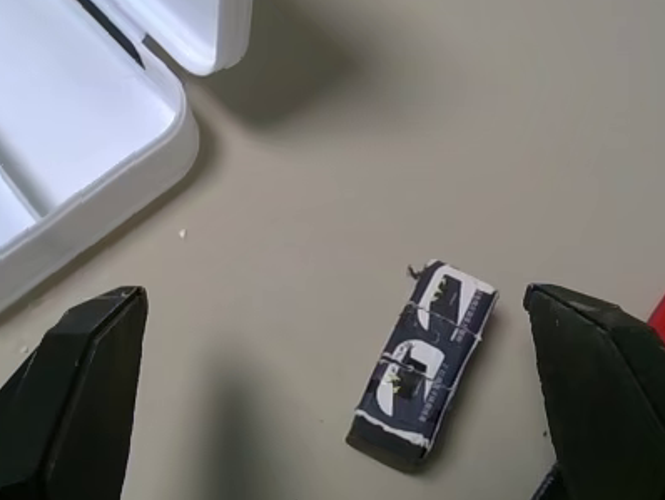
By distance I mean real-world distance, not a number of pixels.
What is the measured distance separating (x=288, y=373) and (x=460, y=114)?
0.275 feet

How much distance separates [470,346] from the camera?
0.140 meters

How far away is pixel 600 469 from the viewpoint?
0.094m

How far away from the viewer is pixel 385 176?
0.172 metres

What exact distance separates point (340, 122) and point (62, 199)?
7.6cm

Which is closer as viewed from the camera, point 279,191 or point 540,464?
point 540,464

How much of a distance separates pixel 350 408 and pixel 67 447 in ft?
0.251

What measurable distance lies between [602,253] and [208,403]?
9.9cm

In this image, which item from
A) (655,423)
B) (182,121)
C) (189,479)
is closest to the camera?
(655,423)

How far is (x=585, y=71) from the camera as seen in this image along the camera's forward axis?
0.185 meters

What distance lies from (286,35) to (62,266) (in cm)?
9.3

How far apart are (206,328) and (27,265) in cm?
4.7

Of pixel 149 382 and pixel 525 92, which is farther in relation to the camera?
pixel 525 92

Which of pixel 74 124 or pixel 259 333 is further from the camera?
pixel 74 124

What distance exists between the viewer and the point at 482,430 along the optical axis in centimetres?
14.3

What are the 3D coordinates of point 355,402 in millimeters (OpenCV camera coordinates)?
(5, 34, 146)

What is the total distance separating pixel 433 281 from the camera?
0.477ft

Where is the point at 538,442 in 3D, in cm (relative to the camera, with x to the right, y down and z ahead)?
(4.4, 4.1, 14.2)

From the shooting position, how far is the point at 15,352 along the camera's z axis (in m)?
0.151

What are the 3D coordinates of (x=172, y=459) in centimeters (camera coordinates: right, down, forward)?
(-3.5, 4.6, 14.0)

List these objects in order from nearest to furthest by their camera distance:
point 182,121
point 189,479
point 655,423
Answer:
point 655,423
point 189,479
point 182,121

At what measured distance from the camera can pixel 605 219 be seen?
6.50 inches

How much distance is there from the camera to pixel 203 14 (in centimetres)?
15.2
